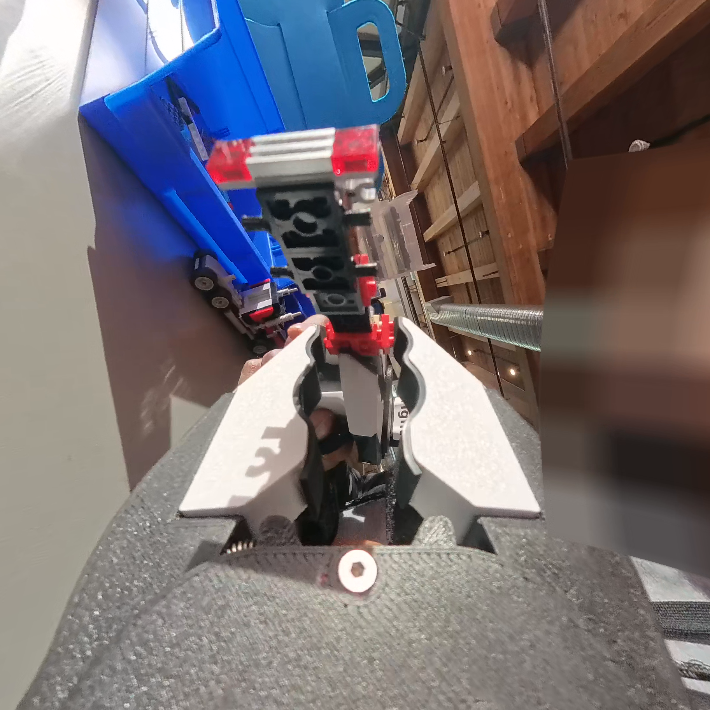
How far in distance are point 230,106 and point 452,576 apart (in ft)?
1.86

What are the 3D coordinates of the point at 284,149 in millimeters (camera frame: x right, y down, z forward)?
(-14, -42, 65)

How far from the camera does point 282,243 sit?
0.271 feet

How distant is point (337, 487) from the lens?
25.0cm

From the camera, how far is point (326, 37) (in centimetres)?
53.6

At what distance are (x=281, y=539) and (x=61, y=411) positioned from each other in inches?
5.24

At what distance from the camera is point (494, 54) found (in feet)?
10.97

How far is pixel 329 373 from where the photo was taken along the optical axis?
0.743ft

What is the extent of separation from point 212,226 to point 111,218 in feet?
0.28

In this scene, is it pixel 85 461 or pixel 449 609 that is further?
pixel 85 461

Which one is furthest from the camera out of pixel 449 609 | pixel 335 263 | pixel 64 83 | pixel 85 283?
pixel 64 83

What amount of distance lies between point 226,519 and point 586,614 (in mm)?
63

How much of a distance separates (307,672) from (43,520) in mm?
131

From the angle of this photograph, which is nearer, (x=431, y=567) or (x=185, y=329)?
(x=431, y=567)

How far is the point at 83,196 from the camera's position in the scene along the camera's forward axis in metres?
0.18

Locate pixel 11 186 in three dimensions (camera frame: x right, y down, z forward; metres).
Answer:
(-0.153, -0.075, 0.141)

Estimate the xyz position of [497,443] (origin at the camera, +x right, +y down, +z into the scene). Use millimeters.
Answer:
(35, 22, 77)

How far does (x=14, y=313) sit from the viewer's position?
12.6 cm

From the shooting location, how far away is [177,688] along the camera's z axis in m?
0.04

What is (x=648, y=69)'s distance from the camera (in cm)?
219.6

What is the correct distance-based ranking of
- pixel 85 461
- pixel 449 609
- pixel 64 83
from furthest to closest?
pixel 64 83
pixel 85 461
pixel 449 609

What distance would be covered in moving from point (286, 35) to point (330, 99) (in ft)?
0.38

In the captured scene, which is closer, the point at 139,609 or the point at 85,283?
the point at 139,609
